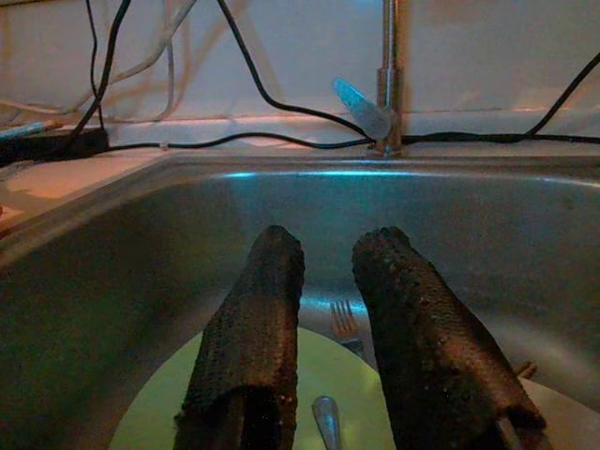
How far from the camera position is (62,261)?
296 mm

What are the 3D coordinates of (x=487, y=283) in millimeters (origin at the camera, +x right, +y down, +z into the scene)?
(185, 61, 369)

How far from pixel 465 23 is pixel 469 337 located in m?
0.406

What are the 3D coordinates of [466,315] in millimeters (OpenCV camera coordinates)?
(30, 17, 68)

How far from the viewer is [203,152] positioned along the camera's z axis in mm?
474

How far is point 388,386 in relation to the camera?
0.072 meters

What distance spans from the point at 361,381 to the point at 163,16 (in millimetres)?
458

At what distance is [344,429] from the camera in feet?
0.973

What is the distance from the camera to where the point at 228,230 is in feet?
1.377

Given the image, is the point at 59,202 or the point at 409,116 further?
the point at 409,116

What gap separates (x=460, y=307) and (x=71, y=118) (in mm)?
610

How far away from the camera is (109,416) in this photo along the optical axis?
31.5 cm

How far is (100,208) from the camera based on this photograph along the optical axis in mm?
342

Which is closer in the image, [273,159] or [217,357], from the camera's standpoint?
[217,357]

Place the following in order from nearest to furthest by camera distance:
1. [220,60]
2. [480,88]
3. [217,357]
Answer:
1. [217,357]
2. [480,88]
3. [220,60]

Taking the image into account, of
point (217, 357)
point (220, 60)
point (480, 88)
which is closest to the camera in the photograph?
point (217, 357)

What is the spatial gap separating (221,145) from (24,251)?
272mm

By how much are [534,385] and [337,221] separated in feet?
0.735

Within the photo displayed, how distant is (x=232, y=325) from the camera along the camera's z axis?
2.58 inches

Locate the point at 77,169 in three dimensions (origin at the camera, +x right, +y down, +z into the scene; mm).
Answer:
(-276, -65, 467)

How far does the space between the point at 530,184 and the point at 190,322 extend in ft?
1.189

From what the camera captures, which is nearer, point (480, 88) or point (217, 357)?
point (217, 357)

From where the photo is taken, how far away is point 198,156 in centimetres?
46.5
